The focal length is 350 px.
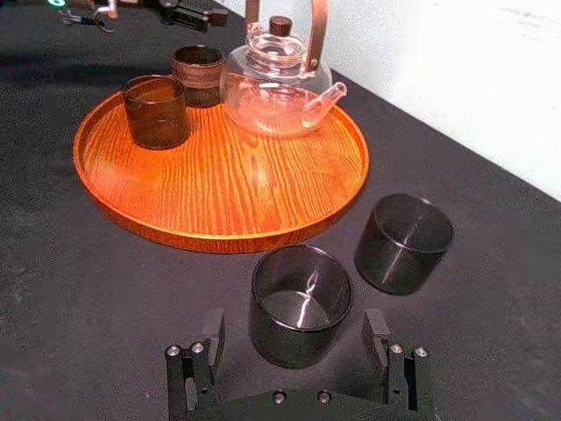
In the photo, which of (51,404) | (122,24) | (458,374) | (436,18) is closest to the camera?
(51,404)

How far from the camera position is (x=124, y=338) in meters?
0.239

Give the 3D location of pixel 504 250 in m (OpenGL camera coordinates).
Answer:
(0.217, -0.034, -0.335)

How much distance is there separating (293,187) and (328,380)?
0.196 meters

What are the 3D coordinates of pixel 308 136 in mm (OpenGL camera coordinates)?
(34, 101, -441)

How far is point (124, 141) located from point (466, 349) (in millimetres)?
393

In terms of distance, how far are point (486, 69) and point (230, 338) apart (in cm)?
43.1

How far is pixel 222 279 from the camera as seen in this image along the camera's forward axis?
28.1 centimetres

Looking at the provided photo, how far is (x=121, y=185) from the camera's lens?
34.1cm

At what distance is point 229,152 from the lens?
1.319 ft

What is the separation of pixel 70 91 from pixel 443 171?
1.648ft

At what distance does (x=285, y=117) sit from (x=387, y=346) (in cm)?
30.6

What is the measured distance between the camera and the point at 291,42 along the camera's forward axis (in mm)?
392

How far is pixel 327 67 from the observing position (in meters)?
0.417

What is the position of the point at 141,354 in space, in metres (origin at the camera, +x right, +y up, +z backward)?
(-0.096, -0.094, -0.232)

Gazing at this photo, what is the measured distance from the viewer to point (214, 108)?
0.468 meters

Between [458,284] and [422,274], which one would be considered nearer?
[422,274]

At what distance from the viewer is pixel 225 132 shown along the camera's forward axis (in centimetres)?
43.0

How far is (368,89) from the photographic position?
57.5 centimetres

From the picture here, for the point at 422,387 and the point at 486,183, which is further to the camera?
the point at 486,183

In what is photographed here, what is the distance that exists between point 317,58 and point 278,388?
31.9 centimetres

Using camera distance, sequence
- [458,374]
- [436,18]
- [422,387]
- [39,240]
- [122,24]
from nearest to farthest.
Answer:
[422,387] → [458,374] → [39,240] → [436,18] → [122,24]

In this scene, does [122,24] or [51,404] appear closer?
[51,404]
